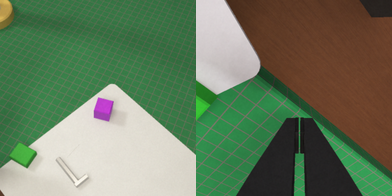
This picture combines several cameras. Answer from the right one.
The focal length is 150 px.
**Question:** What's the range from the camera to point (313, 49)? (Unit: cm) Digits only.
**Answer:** 80.2

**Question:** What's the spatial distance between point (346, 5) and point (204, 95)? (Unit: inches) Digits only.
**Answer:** 31.9

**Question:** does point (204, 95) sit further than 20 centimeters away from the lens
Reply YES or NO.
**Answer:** NO

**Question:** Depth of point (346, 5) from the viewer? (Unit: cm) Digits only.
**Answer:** 71.1

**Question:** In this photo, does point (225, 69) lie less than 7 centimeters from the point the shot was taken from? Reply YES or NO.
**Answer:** NO

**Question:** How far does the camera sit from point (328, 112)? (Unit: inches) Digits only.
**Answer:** 39.1

